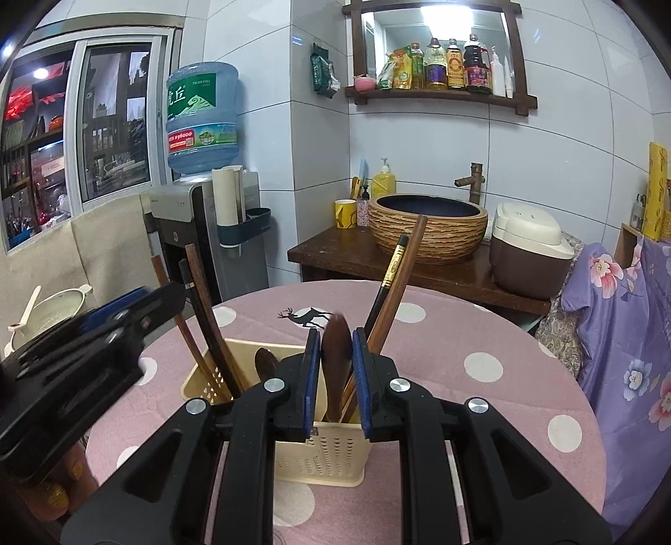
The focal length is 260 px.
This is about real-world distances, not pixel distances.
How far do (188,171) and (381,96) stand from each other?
77.0cm

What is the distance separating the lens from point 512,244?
47.5 cm

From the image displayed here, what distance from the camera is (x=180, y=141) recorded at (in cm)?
61.7

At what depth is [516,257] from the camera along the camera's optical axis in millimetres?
475

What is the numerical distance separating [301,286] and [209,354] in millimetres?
410

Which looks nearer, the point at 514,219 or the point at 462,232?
the point at 514,219

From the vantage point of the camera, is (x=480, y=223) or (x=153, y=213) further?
(x=153, y=213)

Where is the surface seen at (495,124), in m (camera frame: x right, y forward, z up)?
(0.594, 0.716, 0.549)

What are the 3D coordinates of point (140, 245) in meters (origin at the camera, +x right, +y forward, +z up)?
(-0.739, 0.765, 0.097)

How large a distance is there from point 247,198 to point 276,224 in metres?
0.140

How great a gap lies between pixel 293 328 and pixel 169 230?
2.049 feet

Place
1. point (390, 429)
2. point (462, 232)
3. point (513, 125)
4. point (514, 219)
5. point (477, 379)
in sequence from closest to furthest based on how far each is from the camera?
point (390, 429) < point (477, 379) < point (514, 219) < point (462, 232) < point (513, 125)

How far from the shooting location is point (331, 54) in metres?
0.754

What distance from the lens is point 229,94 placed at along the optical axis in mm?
640

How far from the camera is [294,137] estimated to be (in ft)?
2.392

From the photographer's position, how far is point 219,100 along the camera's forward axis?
0.613 m

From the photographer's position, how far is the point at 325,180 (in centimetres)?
93.2
